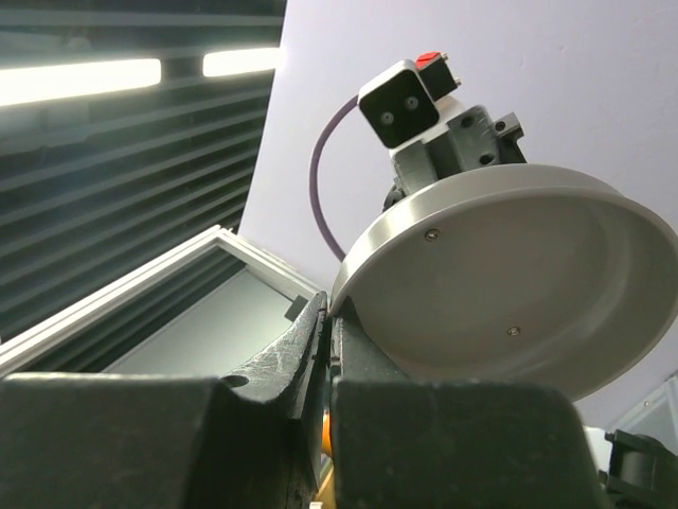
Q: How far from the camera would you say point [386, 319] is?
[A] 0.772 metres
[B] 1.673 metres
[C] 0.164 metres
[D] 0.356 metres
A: [C] 0.164 metres
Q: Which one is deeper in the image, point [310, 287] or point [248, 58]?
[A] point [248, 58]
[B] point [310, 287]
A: [A] point [248, 58]
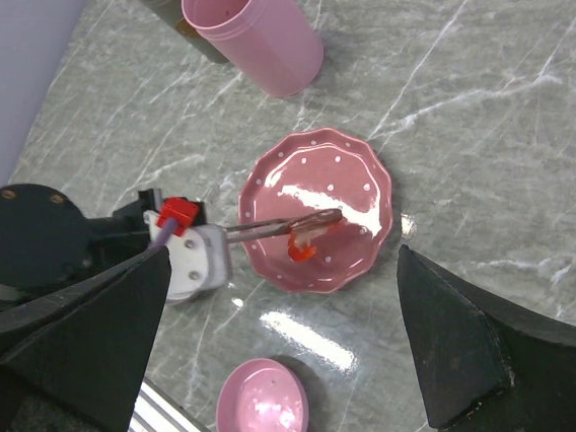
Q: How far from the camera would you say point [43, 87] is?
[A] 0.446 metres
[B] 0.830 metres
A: [B] 0.830 metres
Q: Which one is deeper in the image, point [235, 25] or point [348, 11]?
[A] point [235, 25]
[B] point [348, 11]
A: [B] point [348, 11]
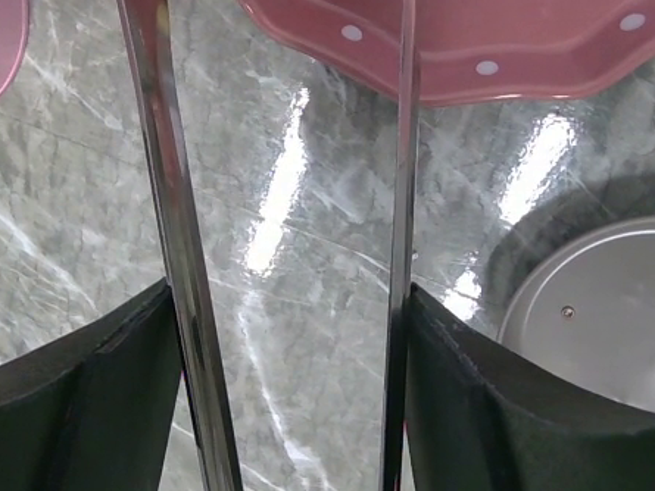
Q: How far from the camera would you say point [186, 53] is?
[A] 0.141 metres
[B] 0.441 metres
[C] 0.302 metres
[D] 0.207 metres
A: [D] 0.207 metres
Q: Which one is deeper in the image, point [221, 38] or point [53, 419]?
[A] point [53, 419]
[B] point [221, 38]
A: [B] point [221, 38]
